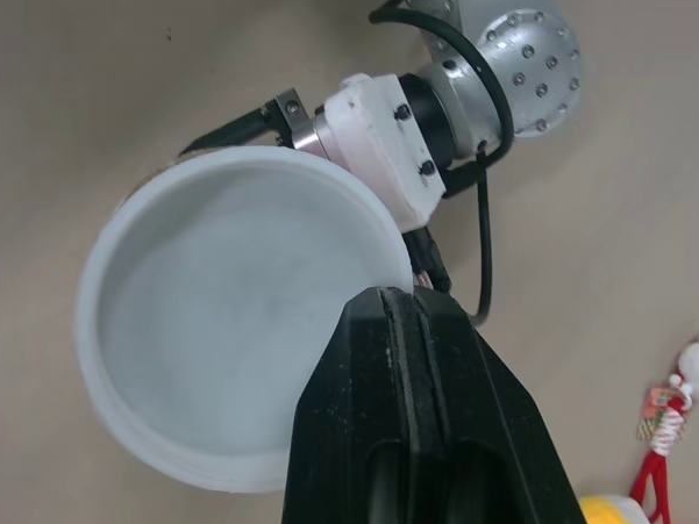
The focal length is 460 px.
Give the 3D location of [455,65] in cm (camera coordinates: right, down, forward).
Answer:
(4.5, -8.4, 19.4)

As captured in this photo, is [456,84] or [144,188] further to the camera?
[456,84]

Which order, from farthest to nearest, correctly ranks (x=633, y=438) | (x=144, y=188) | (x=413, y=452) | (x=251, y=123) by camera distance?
(x=633, y=438) → (x=251, y=123) → (x=144, y=188) → (x=413, y=452)

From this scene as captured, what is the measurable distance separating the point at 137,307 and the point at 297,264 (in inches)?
1.38

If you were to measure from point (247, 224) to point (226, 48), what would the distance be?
0.169 meters

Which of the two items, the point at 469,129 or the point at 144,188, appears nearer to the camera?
the point at 144,188

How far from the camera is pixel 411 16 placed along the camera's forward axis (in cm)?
18.7

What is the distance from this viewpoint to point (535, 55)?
0.198m

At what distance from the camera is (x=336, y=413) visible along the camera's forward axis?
6.2 centimetres

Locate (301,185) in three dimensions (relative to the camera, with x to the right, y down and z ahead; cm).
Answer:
(-1.0, -1.6, 9.6)

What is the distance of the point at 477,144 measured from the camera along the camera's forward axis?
20.6 cm

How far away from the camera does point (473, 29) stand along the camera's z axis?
0.196 metres

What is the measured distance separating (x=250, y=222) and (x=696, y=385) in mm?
452

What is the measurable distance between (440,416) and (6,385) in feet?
0.757

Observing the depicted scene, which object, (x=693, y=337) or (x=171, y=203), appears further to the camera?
(x=693, y=337)

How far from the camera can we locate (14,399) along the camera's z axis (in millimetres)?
214

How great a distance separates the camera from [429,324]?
73mm

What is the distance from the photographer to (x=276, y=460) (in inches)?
3.93

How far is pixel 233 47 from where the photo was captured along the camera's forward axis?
232 mm

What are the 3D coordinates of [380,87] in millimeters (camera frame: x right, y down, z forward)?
(10, -59, 153)

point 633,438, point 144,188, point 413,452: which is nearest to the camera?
point 413,452

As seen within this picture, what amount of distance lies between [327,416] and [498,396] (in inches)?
0.95
